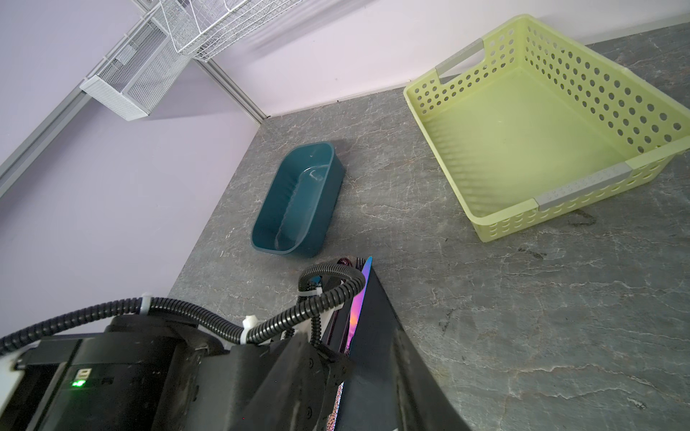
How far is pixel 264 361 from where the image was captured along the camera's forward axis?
15.1 cm

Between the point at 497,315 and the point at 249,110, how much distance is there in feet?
3.096

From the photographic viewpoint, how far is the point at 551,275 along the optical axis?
0.936ft

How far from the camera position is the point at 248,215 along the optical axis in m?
0.671

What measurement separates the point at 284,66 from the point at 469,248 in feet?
2.223

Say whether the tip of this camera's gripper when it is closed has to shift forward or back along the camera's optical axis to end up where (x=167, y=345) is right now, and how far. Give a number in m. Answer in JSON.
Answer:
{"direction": "forward", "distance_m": 0.074}

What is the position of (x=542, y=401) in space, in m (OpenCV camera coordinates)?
(0.196, 0.184, 0.244)

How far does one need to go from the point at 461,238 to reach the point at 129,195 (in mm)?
811

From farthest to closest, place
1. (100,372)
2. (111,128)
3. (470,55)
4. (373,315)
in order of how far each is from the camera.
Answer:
(111,128)
(470,55)
(373,315)
(100,372)

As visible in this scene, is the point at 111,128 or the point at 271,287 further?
the point at 111,128

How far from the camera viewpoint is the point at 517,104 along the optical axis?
0.401m

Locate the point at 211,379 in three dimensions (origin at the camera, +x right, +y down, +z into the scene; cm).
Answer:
(-8.4, 9.9, 14.8)

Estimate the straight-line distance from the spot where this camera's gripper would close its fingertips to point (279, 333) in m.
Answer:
0.084

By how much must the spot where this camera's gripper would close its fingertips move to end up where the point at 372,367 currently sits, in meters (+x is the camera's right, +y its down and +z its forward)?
(0.034, 0.158, 0.241)

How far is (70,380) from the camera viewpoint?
0.138m

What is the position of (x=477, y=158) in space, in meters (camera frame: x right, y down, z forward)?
(0.209, -0.074, 0.395)

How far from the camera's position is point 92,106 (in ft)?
1.939

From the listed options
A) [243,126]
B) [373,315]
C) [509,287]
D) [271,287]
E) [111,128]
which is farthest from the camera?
[243,126]

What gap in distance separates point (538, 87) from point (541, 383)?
0.400 meters

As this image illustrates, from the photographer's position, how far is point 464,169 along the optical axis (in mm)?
398

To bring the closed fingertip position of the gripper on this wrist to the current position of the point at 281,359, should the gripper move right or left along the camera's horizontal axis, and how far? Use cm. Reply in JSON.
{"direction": "left", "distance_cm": 2.1}

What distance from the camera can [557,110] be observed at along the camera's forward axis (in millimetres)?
364

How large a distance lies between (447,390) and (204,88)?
3.156 feet

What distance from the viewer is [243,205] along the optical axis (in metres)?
0.711

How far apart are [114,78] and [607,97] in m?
0.972

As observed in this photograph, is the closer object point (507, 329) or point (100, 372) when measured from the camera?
point (100, 372)

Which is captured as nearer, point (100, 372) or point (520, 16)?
point (100, 372)
